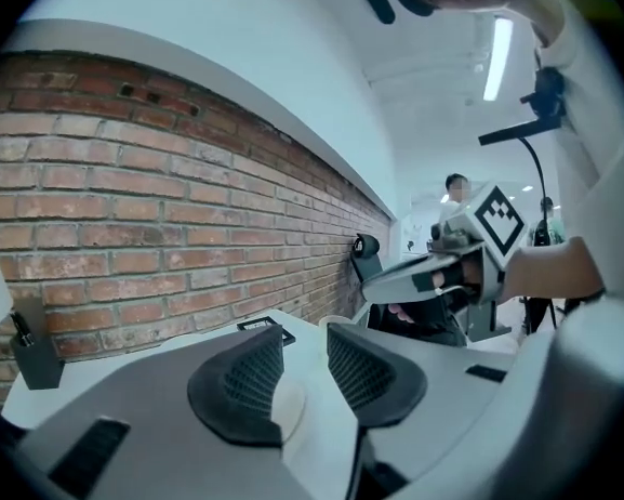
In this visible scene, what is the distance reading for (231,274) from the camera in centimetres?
45.8

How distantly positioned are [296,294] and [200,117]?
728 mm

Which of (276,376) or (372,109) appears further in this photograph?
(372,109)

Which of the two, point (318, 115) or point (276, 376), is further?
point (318, 115)

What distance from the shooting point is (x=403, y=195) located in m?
2.658

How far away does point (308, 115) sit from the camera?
48.6cm

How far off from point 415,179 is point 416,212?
190.7cm

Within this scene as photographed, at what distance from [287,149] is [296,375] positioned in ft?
2.430

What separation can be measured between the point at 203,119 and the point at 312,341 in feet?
2.236

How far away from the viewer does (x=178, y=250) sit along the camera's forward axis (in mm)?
332

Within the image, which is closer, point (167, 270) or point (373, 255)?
point (167, 270)

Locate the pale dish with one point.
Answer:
(289,405)

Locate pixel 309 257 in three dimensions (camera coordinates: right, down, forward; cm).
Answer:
(-1.0, 3.4, 77.8)

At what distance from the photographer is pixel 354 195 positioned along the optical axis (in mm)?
1220

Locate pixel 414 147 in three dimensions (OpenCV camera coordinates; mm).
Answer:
(1935, -1918, 2508)

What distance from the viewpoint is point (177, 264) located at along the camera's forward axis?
33.1 centimetres

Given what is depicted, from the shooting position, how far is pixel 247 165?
18.40 inches

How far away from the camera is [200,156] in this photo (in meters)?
0.346
